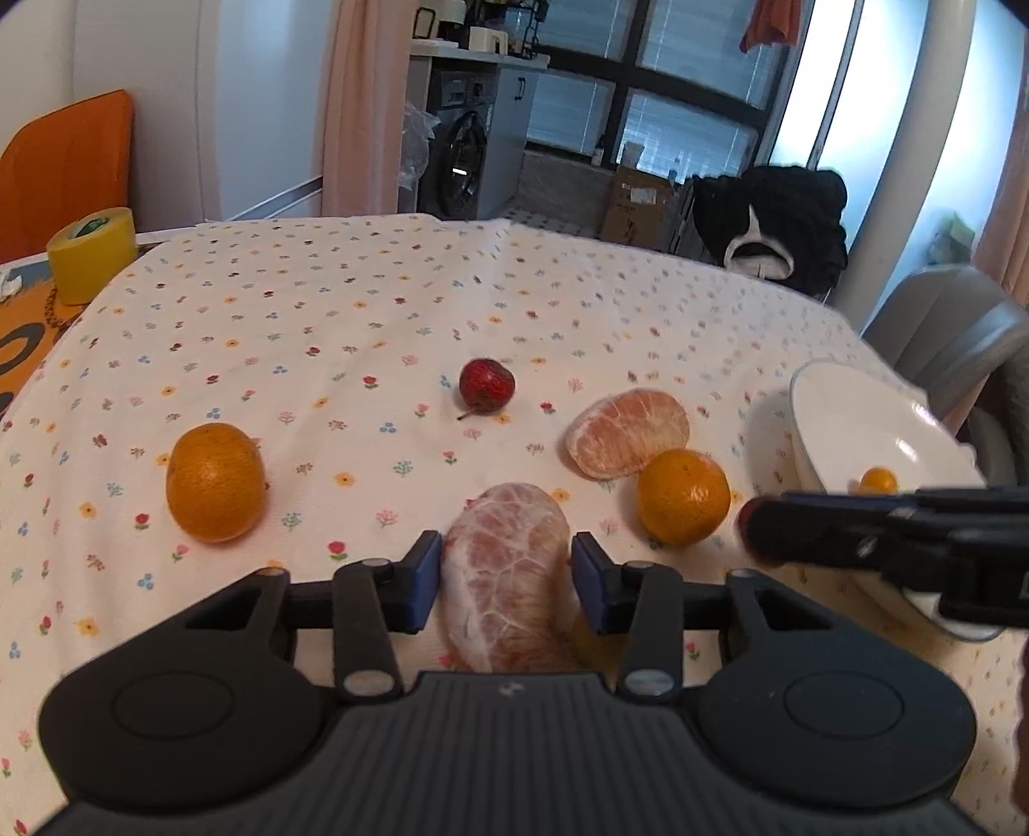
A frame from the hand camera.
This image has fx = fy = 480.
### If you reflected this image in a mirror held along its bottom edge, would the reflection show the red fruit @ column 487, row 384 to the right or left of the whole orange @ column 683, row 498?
left

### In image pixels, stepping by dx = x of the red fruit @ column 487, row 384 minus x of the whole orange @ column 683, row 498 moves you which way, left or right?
left

